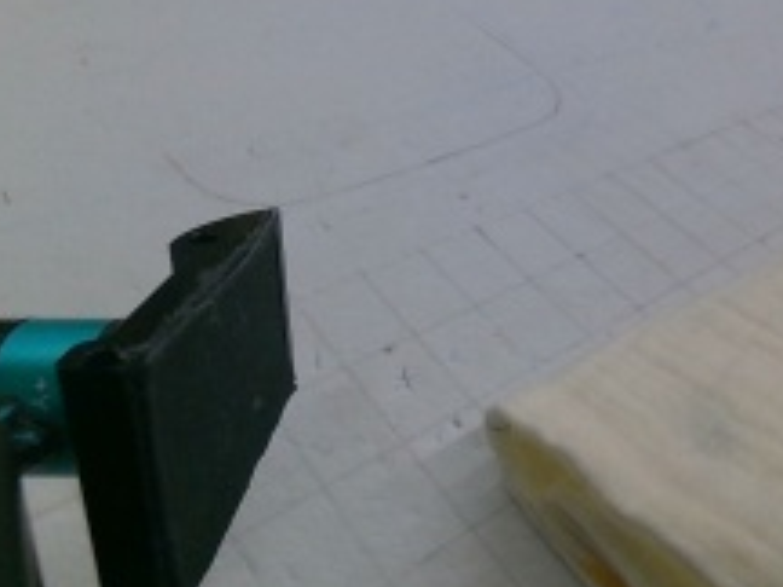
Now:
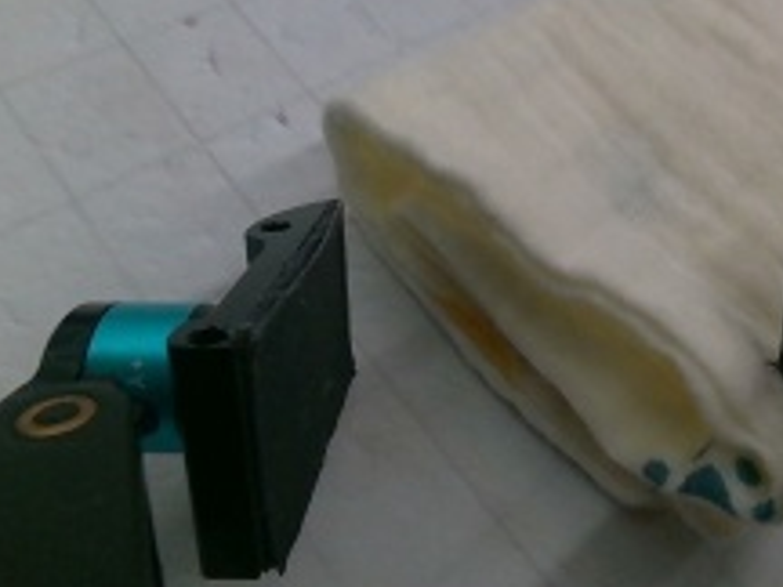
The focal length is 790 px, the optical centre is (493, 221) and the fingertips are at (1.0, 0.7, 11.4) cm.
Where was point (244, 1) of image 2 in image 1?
[423, 333]
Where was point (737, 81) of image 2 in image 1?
[778, 369]
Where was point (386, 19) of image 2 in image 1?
[522, 343]
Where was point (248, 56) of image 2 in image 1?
[429, 374]
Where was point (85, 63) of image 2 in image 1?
[322, 384]
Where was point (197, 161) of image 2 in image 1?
[402, 456]
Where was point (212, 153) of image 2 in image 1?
[412, 450]
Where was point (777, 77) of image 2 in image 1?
out of view
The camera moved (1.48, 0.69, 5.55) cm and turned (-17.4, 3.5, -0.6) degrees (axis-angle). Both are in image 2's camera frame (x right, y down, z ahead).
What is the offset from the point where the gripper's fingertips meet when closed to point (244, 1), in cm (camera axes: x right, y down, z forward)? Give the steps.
In image 1: (423, 333)
Lens distortion: small
With the camera's turn undone = (423, 333) rotated by (17.4, -3.5, 0.6) degrees = (373, 90)
Parallax in x = 373 - 244 = 129 px
Pixels from centre = 373 - 493 = -120 px
Depth = (focal length × move right - pixels from centre × move ahead) / parallax = (790 × 1.48 - (-120) × 5.55) / 129 = (1169.2 - (-666)) / 129 = 1835.2 / 129 = 14.2 cm
Right of the camera = (x - centre x) × depth / focal length = (244 - 493) × 14.2 / 790 = -4.5 cm
Down from the camera = (y - centre y) × depth / focal length = (1 - 221) × 14.2 / 790 = -4.0 cm
Offset = (right, down, depth) - fingertips = (-4.5, -4.0, 14.2) - (1.0, 0.7, 11.4) = (-5.5, -4.7, 2.8) cm
Between the fingers? no
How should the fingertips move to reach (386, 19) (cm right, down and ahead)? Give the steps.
In image 1: (522, 343)
Lens distortion: small
With the camera's turn undone = (522, 343) rotated by (17.4, -3.5, 0.6) degrees = (473, 101)
Parallax in x = 473 - 386 = 87 px
Pixels from centre = 473 - 493 = -20 px
Depth = (focal length × move right - pixels from centre × move ahead) / parallax = (790 × 1.48 - (-20) × 5.55) / 87 = (1169.2 - (-111)) / 87 = 1280.2 / 87 = 14.7 cm
Right of the camera = (x - centre x) × depth / focal length = (386 - 493) × 14.7 / 790 = -2.0 cm
Down from the camera = (y - centre y) × depth / focal length = (19 - 221) × 14.7 / 790 = -3.8 cm
Offset = (right, down, depth) - fingertips = (-2.0, -3.8, 14.7) - (1.0, 0.7, 11.4) = (-3.0, -4.5, 3.3) cm
Between the fingers? no
